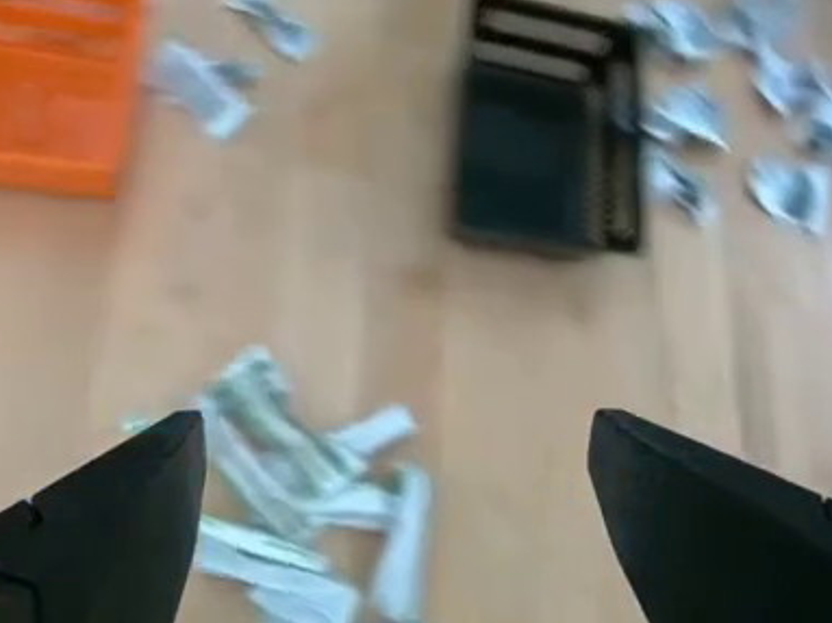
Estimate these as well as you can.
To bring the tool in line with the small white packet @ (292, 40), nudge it left.
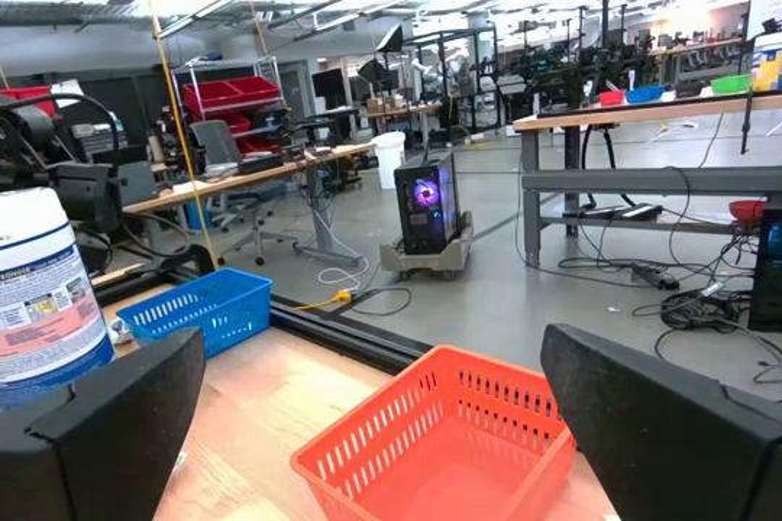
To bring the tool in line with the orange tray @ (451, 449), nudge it right.
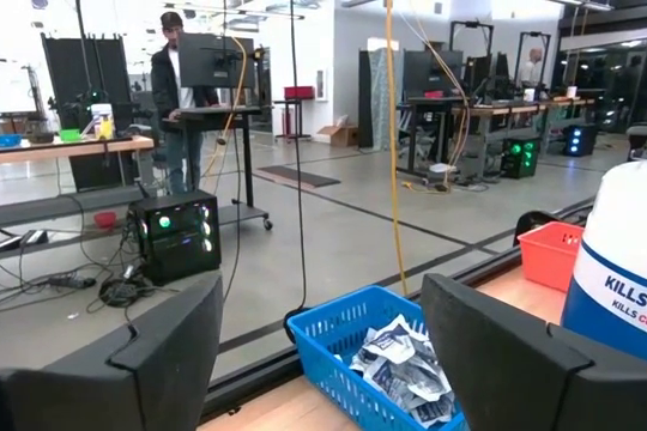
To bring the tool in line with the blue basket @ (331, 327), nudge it right.
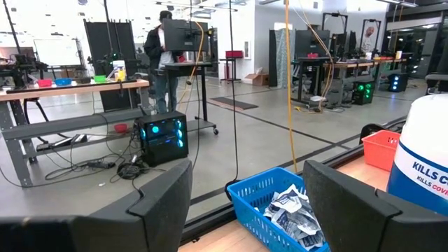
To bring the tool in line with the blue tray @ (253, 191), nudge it right.
